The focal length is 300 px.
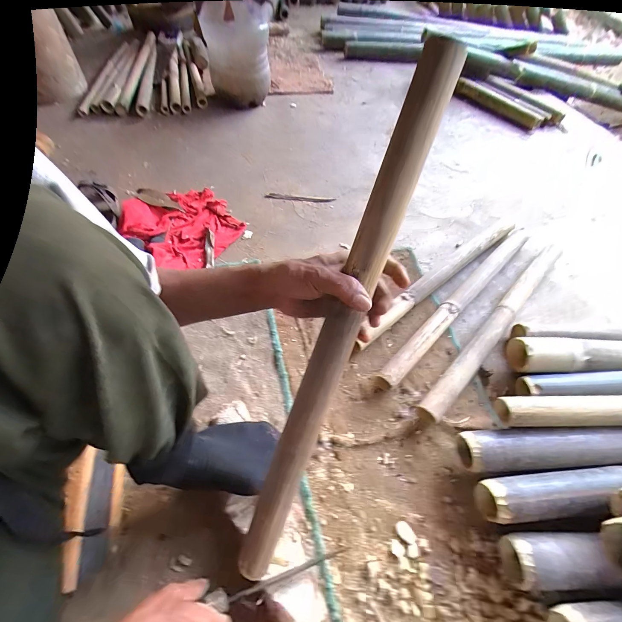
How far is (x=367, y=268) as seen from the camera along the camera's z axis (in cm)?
32.6

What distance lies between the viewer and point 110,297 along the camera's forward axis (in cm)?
17.0

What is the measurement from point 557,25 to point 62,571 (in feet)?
5.99

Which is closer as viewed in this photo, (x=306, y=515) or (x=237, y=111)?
(x=306, y=515)

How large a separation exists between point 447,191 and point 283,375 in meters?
0.83

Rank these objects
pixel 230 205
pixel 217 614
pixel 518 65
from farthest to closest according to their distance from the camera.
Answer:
pixel 518 65 > pixel 230 205 > pixel 217 614

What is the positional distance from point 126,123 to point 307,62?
851mm

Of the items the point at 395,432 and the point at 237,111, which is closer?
the point at 395,432

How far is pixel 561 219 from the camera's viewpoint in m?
0.91

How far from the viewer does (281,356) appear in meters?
0.65

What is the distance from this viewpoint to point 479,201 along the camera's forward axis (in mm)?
966

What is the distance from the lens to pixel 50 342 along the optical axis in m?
0.15

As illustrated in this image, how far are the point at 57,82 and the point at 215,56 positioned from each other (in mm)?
631

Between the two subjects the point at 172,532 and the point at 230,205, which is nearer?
the point at 172,532

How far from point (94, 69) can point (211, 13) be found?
65.3 cm

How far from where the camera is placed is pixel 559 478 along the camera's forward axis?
481mm

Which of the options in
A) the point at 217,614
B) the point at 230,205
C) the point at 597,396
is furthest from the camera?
the point at 230,205

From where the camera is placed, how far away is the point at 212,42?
1.11 m

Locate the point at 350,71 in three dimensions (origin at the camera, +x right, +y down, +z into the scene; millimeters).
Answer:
(175, -1051, 1304)

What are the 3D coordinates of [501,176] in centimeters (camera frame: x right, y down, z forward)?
(73.9, -52.2, 115.4)

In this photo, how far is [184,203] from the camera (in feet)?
2.88

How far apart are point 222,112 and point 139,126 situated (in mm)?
308

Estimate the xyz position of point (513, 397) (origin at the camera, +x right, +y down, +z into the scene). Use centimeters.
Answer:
(35.8, 15.3, 52.8)
